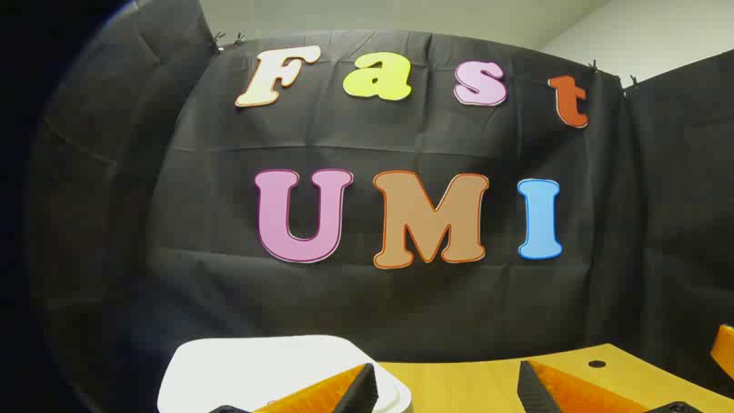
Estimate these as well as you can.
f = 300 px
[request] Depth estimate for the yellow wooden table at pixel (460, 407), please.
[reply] 42.0 centimetres
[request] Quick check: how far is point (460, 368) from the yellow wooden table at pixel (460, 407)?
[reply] 18.6 centimetres
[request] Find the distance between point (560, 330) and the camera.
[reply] 66.0 centimetres
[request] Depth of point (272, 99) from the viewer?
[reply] 89.7 centimetres
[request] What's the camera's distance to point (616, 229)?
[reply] 62.4 centimetres
